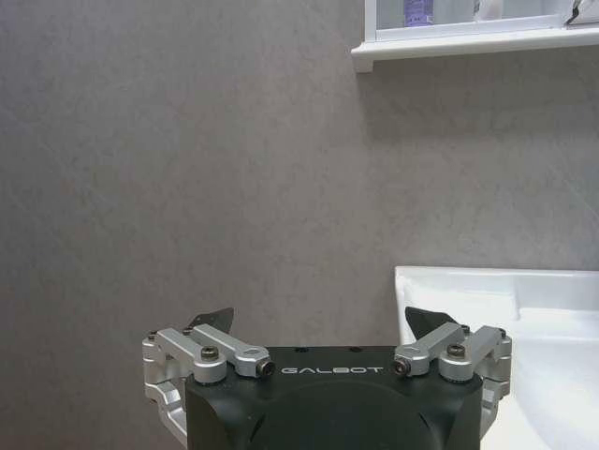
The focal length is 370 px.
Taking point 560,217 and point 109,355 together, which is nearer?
point 560,217

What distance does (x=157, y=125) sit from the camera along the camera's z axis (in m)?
0.241

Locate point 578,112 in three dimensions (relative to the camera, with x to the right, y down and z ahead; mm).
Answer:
(149, -63, 196)

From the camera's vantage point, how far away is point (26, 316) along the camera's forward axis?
294 mm

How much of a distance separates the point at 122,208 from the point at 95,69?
0.094m

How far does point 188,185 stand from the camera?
246 millimetres

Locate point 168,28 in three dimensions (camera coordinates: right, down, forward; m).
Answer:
(-0.084, -0.126, 0.228)

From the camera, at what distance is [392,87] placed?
21.1 centimetres

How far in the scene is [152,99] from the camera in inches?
9.41

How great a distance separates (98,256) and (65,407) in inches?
5.51

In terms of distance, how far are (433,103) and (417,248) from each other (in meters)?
0.085

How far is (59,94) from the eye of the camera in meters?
0.253

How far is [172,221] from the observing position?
9.98 inches

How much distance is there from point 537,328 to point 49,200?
13.16 inches

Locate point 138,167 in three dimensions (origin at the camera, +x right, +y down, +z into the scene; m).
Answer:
(-0.112, -0.042, 0.250)

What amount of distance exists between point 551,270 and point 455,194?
0.232 ft

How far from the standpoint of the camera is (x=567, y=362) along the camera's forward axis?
18.0cm

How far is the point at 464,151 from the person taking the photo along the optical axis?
210 mm

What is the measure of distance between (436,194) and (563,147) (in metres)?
0.071
